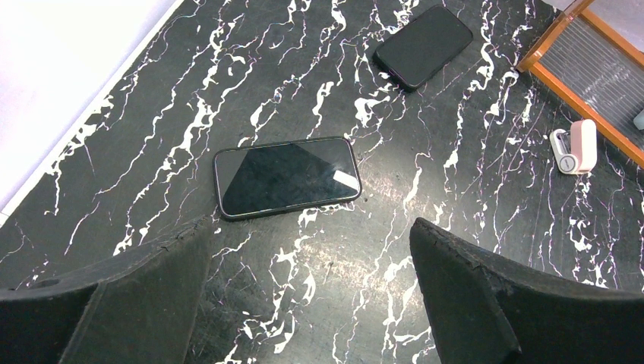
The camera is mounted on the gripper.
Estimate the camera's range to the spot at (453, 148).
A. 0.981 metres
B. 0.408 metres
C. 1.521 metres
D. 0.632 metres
B.
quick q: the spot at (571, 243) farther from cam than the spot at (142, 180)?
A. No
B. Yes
B.
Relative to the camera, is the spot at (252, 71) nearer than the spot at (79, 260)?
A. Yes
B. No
B.
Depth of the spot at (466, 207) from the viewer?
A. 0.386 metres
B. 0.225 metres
A.
